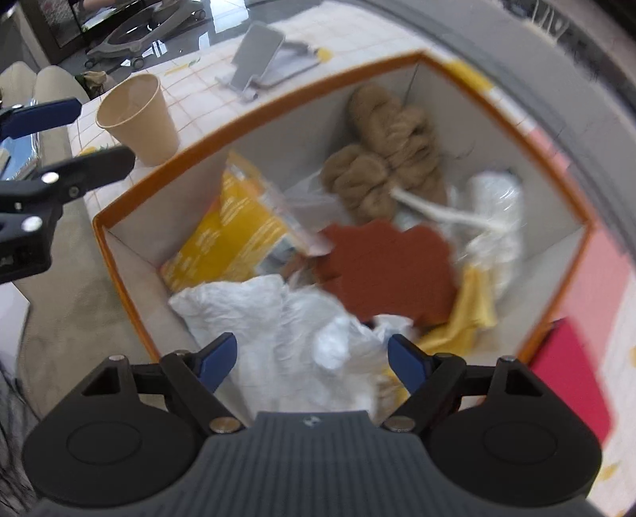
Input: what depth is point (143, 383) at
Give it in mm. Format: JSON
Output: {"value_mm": 75}
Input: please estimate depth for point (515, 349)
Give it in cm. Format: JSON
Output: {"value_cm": 14.4}
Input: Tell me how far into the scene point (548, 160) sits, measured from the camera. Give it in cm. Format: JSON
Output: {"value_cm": 17.3}
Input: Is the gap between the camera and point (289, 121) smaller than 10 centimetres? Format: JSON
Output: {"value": false}
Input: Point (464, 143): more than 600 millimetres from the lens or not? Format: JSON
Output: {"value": false}
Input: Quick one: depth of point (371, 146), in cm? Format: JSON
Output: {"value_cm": 22.2}
